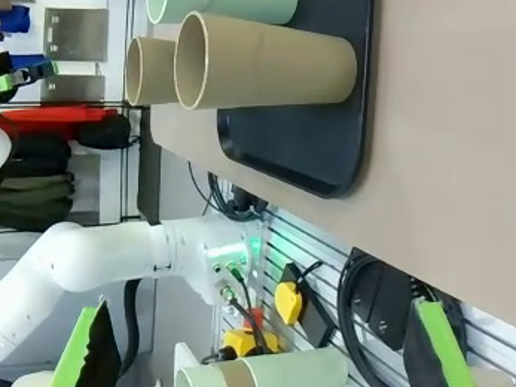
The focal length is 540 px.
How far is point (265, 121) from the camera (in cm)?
67.6
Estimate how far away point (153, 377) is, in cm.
425.0
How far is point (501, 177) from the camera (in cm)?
35.7
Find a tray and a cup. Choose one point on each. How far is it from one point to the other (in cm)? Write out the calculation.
Tray: at (308, 145), depth ≈ 58.6 cm
Cup: at (232, 61), depth ≈ 43.5 cm
Difference across the image ≈ 10.1 cm
Depth difference = 58.6 - 43.5 = 15.1 cm
Total distance = √(difference across the image² + depth difference²) = √(10.1² + 15.1²) = 18.2 cm
